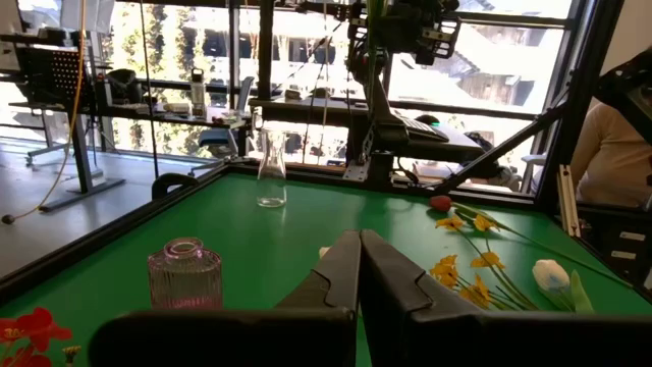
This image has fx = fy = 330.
[INFO] forward reach from the gripper tips to the white bud near 551,275 (mm): 263
[INFO] the white bud near 551,275 sideways correction (mm; positive means right): +277
[INFO] fingers-to-white bud near 551,275 vertical offset, tool frame (mm; positive means down): +196
